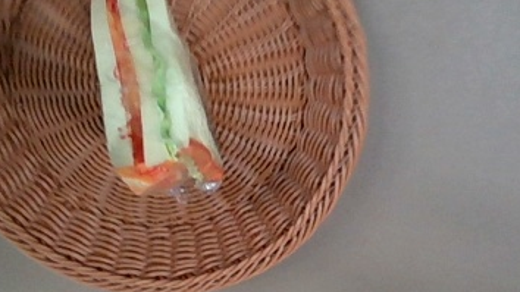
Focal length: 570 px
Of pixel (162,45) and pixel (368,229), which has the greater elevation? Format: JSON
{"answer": "pixel (162,45)"}
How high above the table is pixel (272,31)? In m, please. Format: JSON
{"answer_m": 0.015}
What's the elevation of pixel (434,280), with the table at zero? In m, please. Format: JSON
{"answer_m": 0.000}
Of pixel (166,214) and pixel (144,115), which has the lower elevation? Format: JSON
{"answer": "pixel (166,214)"}
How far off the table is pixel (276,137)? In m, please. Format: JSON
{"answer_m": 0.017}
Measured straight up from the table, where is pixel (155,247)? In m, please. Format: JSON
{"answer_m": 0.032}
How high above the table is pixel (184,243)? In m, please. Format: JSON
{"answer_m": 0.031}
